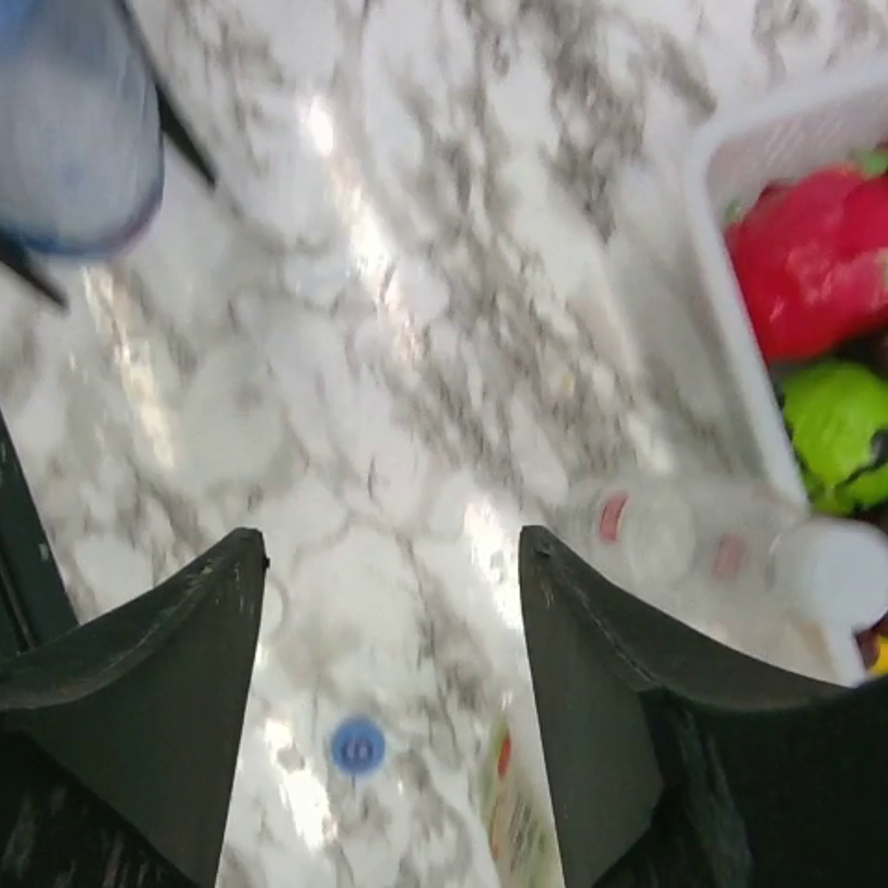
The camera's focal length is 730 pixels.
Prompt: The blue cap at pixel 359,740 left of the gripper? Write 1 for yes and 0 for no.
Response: 1

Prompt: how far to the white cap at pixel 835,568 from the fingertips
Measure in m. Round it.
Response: 0.15

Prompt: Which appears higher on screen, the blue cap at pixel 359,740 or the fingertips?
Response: the fingertips

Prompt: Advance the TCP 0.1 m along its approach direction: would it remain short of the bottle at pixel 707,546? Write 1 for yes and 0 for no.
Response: 0

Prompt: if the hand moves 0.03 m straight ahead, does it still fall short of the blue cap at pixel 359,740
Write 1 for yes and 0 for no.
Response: 1

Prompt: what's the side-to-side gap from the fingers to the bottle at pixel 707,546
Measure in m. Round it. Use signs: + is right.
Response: 0.12

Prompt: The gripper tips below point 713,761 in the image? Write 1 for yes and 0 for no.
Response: 0

